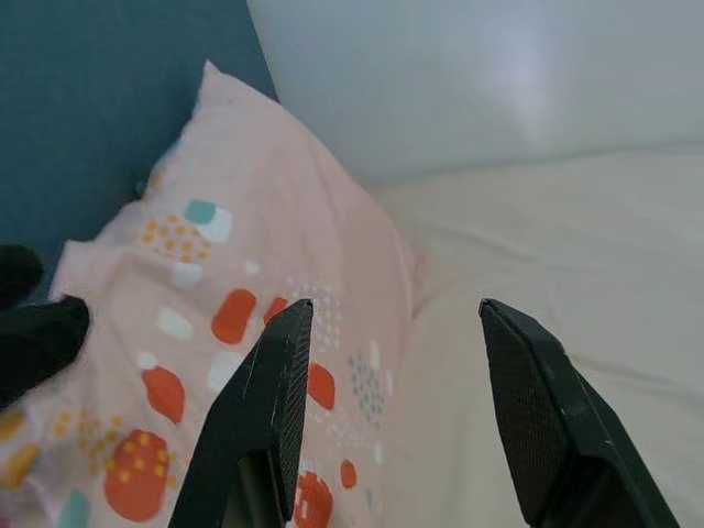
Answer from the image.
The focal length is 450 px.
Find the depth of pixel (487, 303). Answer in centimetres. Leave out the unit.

11.0

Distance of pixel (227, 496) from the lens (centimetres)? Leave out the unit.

6.1

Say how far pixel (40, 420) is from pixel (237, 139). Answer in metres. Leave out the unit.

0.283

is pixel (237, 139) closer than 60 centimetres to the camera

yes

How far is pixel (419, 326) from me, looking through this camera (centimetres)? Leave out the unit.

54.3

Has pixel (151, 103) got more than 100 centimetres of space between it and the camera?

no

